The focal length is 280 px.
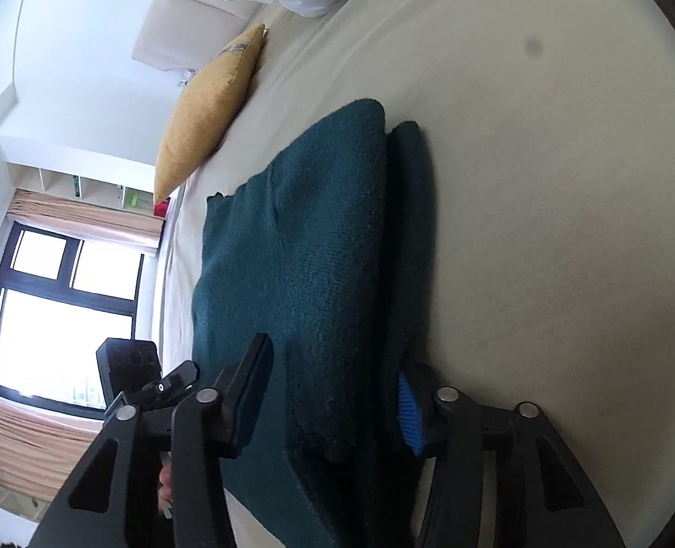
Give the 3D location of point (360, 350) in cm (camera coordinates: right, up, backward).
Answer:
(0.8, -2.8, -10.1)

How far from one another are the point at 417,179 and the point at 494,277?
0.167 ft

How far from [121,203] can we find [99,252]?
1.789ft

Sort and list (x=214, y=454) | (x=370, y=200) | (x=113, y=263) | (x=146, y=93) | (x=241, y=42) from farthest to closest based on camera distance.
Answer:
1. (x=113, y=263)
2. (x=146, y=93)
3. (x=241, y=42)
4. (x=370, y=200)
5. (x=214, y=454)

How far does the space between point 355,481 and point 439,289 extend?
0.08m

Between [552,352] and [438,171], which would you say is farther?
[438,171]

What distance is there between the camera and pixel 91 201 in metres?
1.86

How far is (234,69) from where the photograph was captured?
0.42 m

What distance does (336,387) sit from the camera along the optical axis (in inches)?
3.81

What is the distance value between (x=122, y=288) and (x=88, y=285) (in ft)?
1.25

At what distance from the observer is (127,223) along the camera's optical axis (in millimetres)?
2069

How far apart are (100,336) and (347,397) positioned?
2.86m

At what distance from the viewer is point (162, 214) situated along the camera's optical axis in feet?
7.51

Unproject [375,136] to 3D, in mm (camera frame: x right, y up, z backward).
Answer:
(17, 61, -115)

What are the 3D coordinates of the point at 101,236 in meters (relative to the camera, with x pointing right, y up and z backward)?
(-2.177, 0.340, -1.941)

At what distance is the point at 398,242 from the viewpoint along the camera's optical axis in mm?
111

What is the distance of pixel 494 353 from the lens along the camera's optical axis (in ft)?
0.26

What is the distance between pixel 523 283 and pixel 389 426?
2.73 inches

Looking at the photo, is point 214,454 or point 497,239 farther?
point 497,239

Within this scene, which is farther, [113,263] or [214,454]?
[113,263]

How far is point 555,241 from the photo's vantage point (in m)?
0.07

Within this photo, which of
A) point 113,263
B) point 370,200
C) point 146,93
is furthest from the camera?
point 113,263

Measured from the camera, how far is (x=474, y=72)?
3.50 inches
